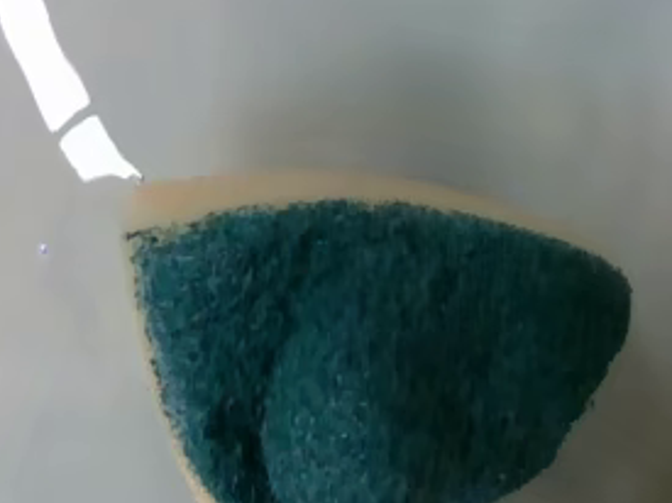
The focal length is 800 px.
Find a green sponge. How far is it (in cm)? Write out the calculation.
Pixel: (384, 338)
Edges: (240, 208), (510, 491)
Size in the image = sqrt((510 - 240)**2 + (491 - 208)**2) = 391 px
Real size ~ 5.0 cm
Depth = focal length * real size / size in the image = 800 * 5.0 / 391 = 10.2 cm
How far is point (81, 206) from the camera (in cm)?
11.8
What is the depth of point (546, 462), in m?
0.11
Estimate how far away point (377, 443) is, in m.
0.10
